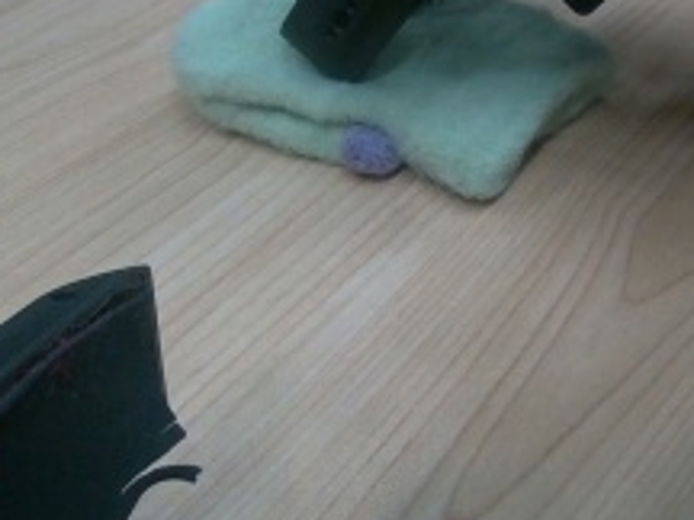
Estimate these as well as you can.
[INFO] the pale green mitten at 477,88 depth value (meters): 0.17
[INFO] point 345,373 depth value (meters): 0.14
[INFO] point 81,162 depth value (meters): 0.21
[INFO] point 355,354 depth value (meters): 0.14
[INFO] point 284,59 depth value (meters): 0.19
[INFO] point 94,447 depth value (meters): 0.08
